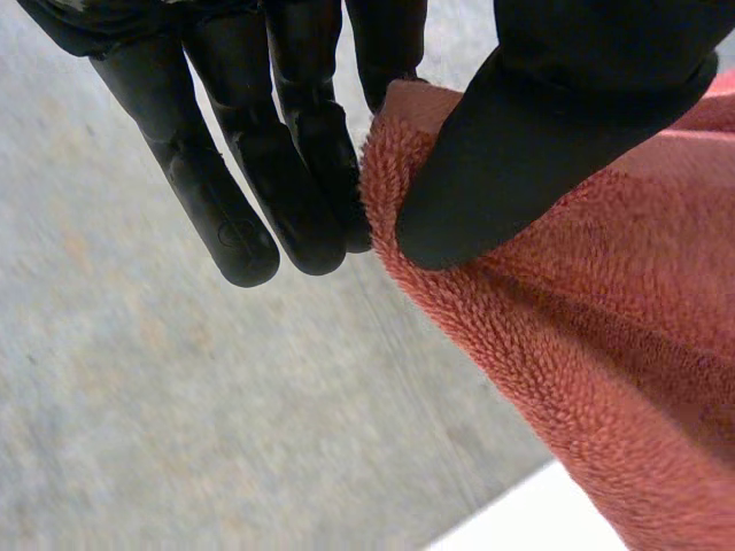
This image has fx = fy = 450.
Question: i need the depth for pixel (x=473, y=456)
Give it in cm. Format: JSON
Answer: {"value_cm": 67.7}

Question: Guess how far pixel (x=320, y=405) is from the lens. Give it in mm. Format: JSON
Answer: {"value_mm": 640}

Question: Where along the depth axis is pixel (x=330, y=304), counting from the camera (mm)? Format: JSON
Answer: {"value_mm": 671}

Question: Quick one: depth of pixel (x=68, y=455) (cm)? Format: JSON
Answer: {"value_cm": 55.8}

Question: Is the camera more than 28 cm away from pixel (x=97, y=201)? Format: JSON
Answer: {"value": true}

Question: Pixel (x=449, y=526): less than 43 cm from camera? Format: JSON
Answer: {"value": false}

